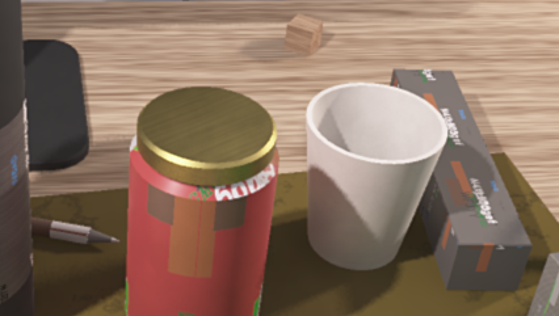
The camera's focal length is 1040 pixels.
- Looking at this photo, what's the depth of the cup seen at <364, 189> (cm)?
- 63.0 cm
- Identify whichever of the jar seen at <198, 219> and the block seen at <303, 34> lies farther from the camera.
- the block
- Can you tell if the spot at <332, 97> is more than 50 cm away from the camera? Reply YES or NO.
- YES
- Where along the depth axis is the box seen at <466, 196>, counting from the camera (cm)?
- 69.2 cm
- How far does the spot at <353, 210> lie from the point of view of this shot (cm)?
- 64.5 cm
